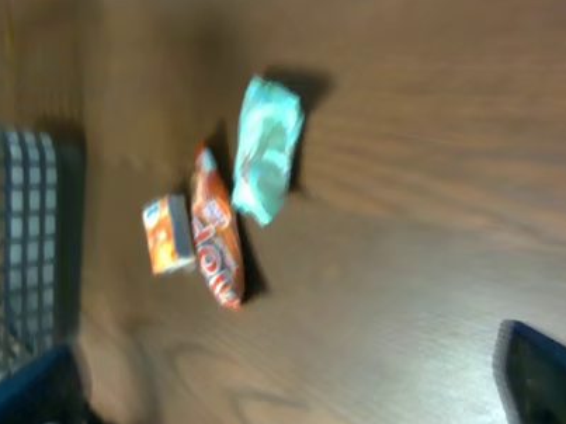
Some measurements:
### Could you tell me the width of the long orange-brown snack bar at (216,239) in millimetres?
45 millimetres

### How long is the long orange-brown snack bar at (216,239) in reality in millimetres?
154 millimetres

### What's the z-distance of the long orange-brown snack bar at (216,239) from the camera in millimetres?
439 millimetres

